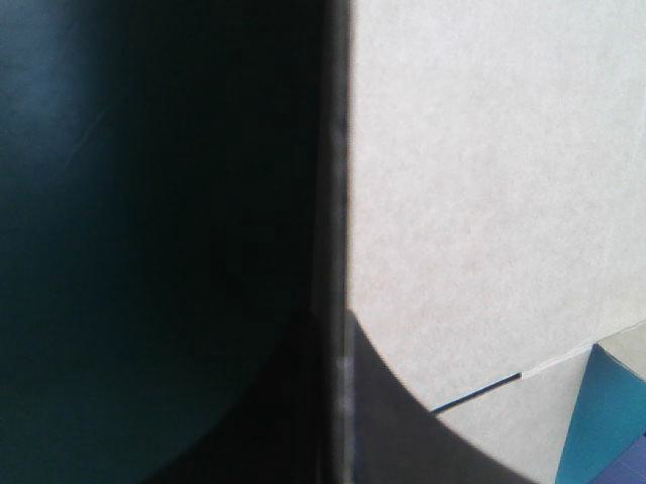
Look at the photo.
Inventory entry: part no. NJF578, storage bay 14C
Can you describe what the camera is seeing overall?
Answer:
A very dark, slightly shiny greenish surface fills the left half of the view, with a blurry edge running down the middle. To the right is a pale, cardboard-like surface with a thin dark slit, and a teal and purple corner shows at the lower right. A blurred dark shape rises from the bottom edge, probably part of the gripper.
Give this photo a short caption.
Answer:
Close-up of a dark surface beside pale cardboard
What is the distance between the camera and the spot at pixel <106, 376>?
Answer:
12.7 cm
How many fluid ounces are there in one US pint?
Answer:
16 fluid ounces
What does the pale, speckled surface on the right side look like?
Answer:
It looks like a flat piece of plain cardboard, possibly part of a box.
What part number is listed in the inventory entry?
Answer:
NJF578
